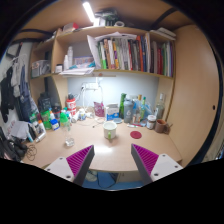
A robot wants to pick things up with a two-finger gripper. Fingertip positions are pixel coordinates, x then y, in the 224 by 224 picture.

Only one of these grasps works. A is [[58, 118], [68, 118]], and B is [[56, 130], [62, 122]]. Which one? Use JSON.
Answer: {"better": "A", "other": "finger_hits_object"}

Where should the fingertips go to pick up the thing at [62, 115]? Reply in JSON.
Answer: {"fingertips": [[57, 118], [69, 119]]}

